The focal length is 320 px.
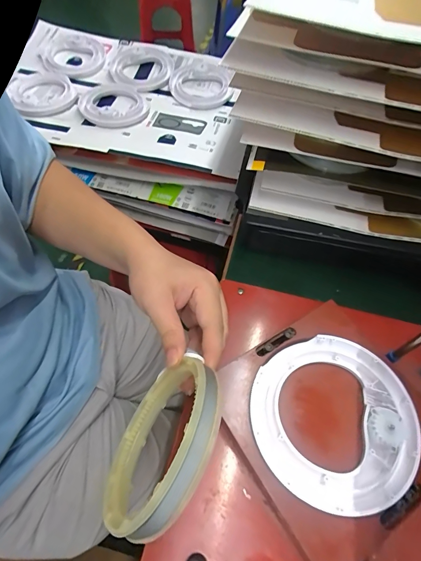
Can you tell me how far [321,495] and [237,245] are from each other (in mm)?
308

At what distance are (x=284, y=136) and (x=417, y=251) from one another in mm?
204

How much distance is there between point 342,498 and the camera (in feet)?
0.777

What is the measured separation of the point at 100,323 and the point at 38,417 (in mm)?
164

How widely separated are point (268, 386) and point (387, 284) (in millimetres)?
247

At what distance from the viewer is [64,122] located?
600 mm

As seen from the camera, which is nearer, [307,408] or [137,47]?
[307,408]

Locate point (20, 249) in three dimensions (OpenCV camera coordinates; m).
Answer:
(-0.210, -0.034, 0.358)

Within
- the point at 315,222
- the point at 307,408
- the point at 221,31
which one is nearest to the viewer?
the point at 307,408

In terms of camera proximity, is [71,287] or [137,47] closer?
[71,287]

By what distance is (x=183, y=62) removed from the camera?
0.706m

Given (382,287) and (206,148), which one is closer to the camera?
(382,287)

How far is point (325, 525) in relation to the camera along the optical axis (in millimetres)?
229

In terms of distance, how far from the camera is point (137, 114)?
632 millimetres

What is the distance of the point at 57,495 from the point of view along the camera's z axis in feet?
1.418

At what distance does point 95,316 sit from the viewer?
1.796 feet

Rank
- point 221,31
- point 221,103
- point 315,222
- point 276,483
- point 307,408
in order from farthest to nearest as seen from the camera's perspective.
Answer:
point 221,31, point 221,103, point 315,222, point 307,408, point 276,483

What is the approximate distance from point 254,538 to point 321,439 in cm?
9.1

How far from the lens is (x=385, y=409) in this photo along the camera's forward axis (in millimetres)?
267

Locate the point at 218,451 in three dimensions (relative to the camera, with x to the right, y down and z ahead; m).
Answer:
(0.007, 0.147, 0.277)

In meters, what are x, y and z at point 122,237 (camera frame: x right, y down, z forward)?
(-0.096, -0.046, 0.350)

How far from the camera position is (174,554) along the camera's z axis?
0.243 meters

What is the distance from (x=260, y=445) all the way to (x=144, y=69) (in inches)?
29.21
